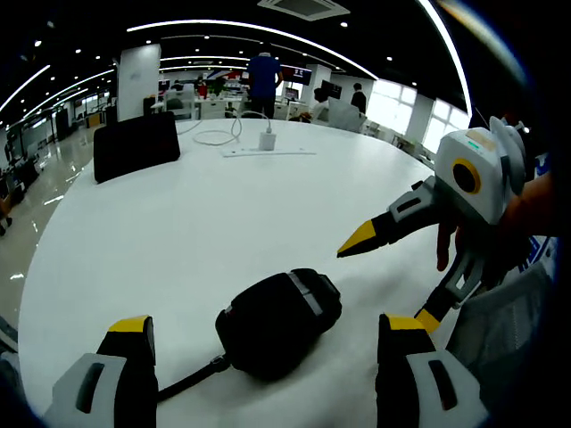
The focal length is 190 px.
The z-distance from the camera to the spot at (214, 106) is 103.4 inches.
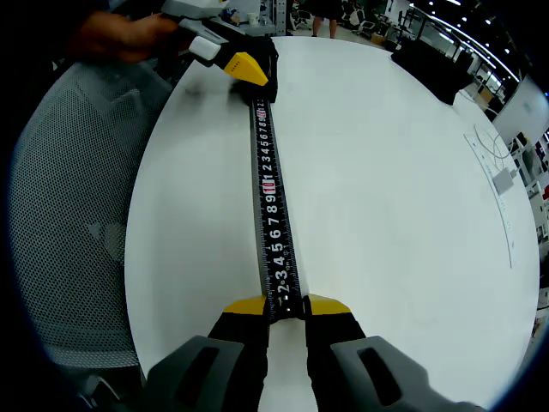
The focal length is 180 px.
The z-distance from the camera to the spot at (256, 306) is 3.5 inches.
